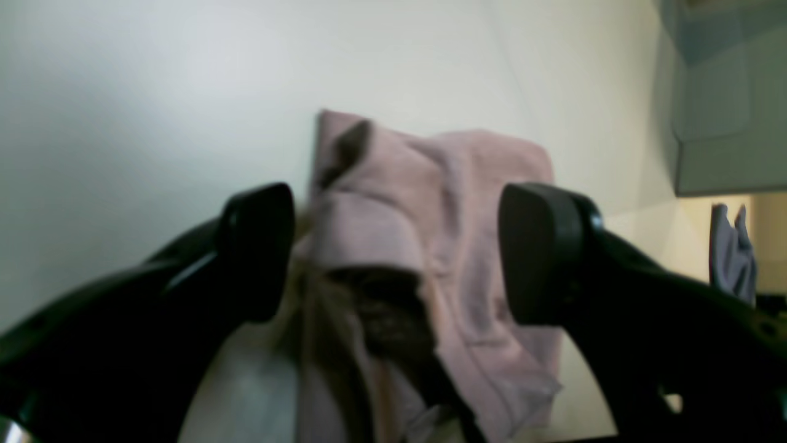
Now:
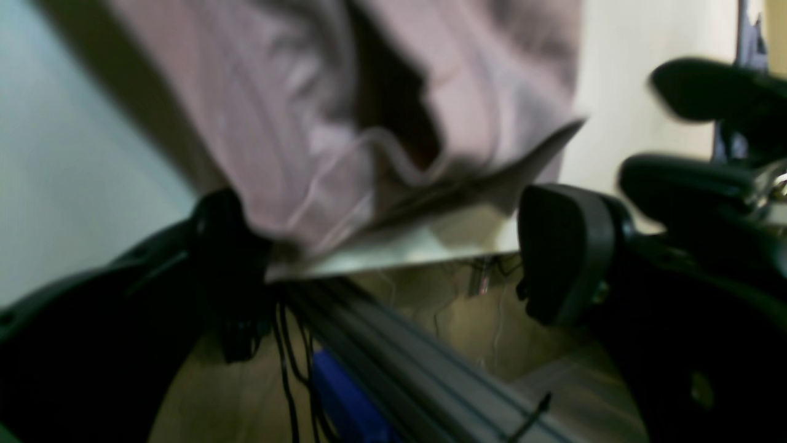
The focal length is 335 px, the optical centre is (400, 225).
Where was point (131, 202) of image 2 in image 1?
[226, 398]
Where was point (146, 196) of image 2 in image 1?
[236, 393]
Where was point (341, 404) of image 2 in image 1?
out of view
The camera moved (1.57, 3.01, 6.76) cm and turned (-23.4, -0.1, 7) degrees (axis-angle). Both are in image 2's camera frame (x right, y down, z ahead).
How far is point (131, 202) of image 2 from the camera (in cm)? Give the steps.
Same point in image 1: (226, 398)
Lens distortion: small
Without the rotation = (226, 398) rotated by (23.4, 0.1, -7) degrees = (259, 265)
Shift in x = 259 − 131 = 128 px
Pixels from centre = 259 − 400 = -141 px
Depth = (focal length × move right − pixels from centre × move ahead) / shift = (335 × 1.57 − (-141) × 6.76) / 128 = (525.95 − (-953.16)) / 128 = 1479.11 / 128 = 11.6 cm
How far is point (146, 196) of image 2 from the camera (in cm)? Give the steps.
Same point in image 1: (236, 393)
Lens distortion: small
Without the rotation = (236, 393) rotated by (23.4, 0.1, -7) degrees = (267, 260)
Shift in x = 267 − 146 = 121 px
Pixels from centre = 267 − 400 = -133 px
Depth = (focal length × move right − pixels from centre × move ahead) / shift = (335 × 1.57 − (-133) × 6.76) / 121 = (525.95 − (-899.08)) / 121 = 1425.03 / 121 = 11.8 cm
